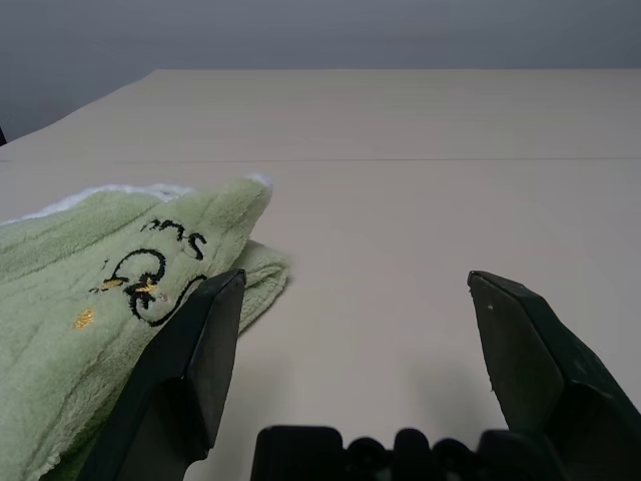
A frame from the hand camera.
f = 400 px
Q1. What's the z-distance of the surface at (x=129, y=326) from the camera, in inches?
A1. 4.9 inches

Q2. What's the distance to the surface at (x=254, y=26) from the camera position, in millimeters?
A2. 792 millimeters

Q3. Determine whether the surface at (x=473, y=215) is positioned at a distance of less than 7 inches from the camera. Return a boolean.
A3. false

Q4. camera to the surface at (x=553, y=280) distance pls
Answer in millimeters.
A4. 225 millimeters

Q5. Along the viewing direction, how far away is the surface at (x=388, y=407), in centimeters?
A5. 15.6 centimeters

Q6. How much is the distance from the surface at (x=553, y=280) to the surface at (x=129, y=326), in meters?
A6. 0.219 meters

